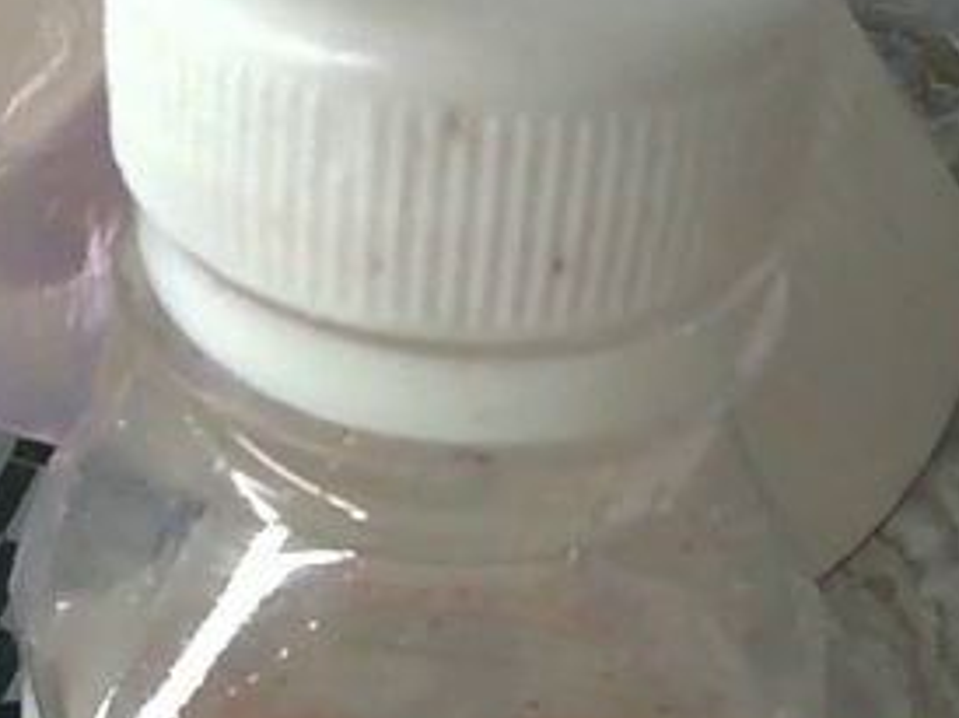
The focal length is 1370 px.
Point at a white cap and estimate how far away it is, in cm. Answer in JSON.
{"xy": [463, 47], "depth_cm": 6.7}
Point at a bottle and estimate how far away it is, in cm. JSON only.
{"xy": [421, 625], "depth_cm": 7.9}
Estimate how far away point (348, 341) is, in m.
0.075
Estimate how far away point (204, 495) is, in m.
0.083
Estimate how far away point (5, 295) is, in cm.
26.8
